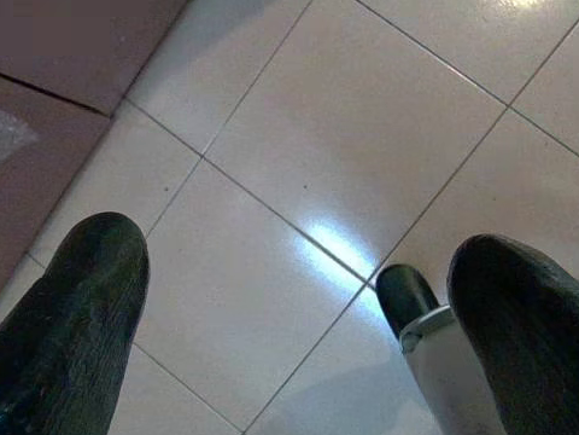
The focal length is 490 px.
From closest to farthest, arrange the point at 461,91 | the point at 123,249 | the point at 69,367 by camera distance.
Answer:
the point at 69,367
the point at 123,249
the point at 461,91

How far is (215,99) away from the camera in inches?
26.53

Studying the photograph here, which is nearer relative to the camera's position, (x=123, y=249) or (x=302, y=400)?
(x=123, y=249)

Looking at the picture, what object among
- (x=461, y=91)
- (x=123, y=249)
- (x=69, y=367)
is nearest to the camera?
(x=69, y=367)

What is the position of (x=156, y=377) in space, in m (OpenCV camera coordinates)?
(-0.195, 0.234, 0.705)

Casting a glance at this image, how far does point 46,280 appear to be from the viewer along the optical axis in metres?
0.07

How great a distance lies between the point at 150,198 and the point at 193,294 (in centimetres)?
14.9

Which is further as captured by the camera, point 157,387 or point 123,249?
point 157,387

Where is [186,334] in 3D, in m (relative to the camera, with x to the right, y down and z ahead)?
(-0.149, 0.168, 0.697)

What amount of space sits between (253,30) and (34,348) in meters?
0.66

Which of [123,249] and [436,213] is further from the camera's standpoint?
[436,213]

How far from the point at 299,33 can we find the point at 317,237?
273 millimetres

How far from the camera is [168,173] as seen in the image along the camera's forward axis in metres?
0.69

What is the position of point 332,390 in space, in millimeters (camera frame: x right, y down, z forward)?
(59, 241, 681)

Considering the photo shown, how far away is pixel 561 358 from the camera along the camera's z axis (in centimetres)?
7.0

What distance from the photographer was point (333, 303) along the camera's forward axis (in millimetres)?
675

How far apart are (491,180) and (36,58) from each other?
53.2 centimetres

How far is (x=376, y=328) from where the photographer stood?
67.0 cm

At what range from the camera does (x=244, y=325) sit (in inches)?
27.12

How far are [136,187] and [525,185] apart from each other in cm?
52.1

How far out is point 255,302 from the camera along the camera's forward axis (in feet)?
2.25

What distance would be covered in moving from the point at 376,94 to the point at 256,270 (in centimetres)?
28.5

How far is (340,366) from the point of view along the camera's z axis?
0.68m
